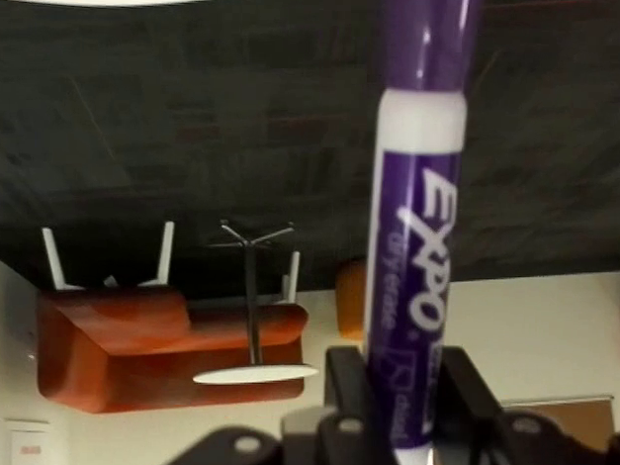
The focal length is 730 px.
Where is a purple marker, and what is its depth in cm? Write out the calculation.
Location: (434, 114)
Endpoints: (371, 216), (452, 225)
Size in pixels = sqrt((452 - 371)^2 + (225 - 216)^2) = 81 px
Real size: about 1.6 cm
Depth = focal length * real size / size in pixels = 730 * 1.6 / 81 = 14.4 cm
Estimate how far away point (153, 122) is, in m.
2.451
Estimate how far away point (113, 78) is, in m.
2.142
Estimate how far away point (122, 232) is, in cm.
358.9
